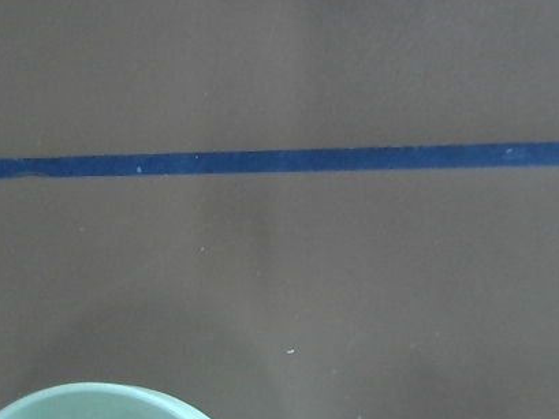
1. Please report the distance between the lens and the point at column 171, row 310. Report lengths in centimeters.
28.6 centimeters.
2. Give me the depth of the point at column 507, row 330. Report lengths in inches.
9.9 inches.
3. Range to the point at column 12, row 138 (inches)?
12.3 inches.
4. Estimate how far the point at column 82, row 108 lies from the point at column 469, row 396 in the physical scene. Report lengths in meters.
0.217 meters.
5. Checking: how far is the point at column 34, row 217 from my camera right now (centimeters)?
30.6 centimeters.
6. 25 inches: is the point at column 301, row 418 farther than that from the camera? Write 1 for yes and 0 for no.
0
